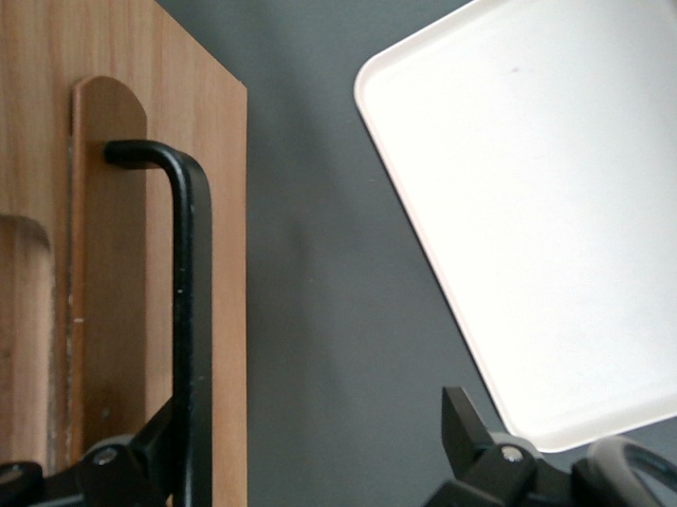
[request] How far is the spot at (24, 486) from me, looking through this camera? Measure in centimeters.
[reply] 9 centimeters
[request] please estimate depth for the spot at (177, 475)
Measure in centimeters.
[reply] 12 centimeters
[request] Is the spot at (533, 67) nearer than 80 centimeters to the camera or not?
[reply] Yes
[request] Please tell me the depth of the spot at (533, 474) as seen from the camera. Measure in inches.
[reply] 4 inches
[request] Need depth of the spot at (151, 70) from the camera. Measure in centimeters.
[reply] 18 centimeters
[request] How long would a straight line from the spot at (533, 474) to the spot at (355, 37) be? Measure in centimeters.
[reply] 40 centimeters
